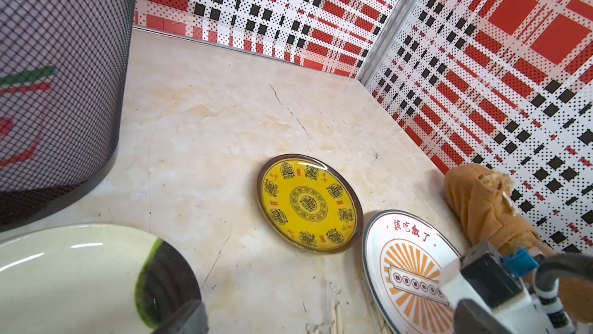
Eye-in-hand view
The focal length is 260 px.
<question>In this image, is the plate at 310,206 narrower than 6 cm? Reply YES or NO.</question>
<answer>NO.</answer>
<question>What's the 3D distance the plate at 310,206 to the shaggy tan plush toy at 476,188?</question>
<answer>Roughly 29.5 cm.</answer>
